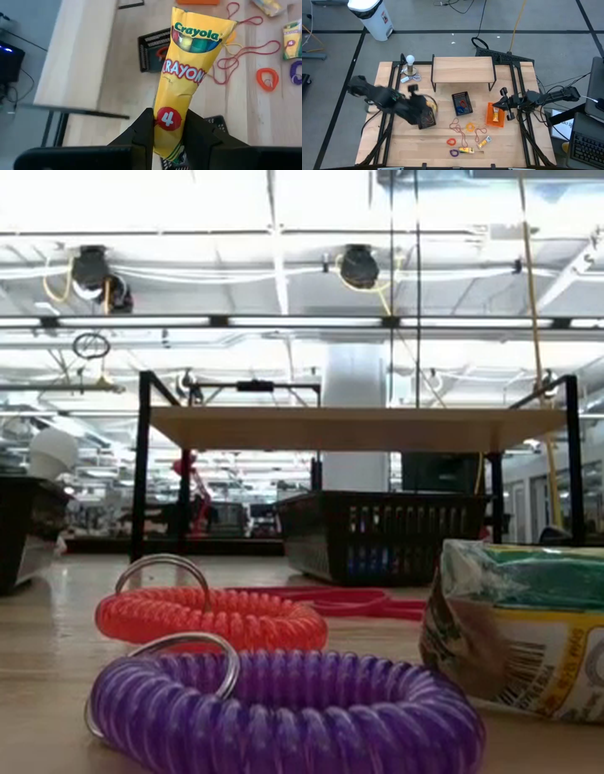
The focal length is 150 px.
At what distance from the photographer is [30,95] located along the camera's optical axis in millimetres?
1815

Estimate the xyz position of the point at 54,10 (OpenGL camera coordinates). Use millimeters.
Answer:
(-1303, 1007, -2008)

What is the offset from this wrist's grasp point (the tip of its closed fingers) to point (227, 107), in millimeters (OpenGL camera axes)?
(173, -32, -262)

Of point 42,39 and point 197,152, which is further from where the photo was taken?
point 42,39

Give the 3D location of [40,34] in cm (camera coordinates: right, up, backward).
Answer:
(-145.9, 67.9, -198.2)

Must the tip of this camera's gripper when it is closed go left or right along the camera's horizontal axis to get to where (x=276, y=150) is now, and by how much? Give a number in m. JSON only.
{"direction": "right", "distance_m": 0.019}

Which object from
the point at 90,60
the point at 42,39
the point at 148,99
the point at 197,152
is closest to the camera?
the point at 197,152

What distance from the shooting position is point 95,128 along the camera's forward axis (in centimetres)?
47.5

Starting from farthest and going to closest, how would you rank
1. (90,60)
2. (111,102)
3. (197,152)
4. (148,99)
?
(111,102)
(148,99)
(90,60)
(197,152)

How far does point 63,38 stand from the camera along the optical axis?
1.329 feet

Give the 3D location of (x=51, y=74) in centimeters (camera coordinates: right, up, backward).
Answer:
(-25.5, 3.0, -38.5)

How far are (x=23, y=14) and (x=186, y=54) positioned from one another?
3.056 m

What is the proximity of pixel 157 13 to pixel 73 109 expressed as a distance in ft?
1.281

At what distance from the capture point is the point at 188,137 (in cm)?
8.6

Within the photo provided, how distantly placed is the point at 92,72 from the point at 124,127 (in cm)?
18.9

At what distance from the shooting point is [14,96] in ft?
6.243

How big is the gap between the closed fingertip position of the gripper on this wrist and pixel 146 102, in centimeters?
33.4

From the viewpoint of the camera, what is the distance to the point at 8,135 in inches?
69.77

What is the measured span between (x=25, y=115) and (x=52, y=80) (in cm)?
188.8

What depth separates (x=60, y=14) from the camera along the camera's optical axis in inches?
17.09

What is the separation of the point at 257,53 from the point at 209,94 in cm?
15.5

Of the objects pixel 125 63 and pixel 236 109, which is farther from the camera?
pixel 125 63

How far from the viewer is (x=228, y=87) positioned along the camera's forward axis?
382 millimetres

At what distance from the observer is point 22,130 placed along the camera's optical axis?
5.649 feet

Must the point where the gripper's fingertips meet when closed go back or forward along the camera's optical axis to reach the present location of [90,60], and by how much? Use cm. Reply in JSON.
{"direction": "forward", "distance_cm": 24.6}

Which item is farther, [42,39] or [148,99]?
[42,39]

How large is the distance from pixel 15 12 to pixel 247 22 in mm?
3164
